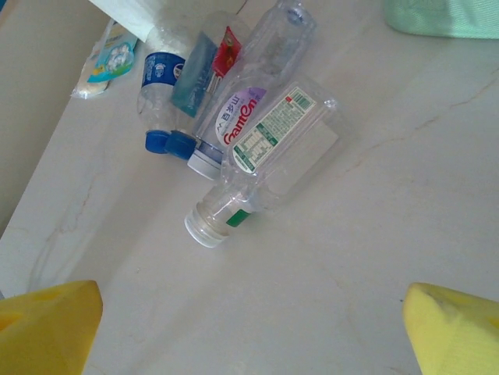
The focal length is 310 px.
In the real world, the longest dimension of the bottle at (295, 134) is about one hundred fifty-nine millimetres.
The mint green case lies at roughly two hundred twenty-two millimetres from the camera.
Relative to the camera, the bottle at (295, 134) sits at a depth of two hundred twenty-eight millimetres.
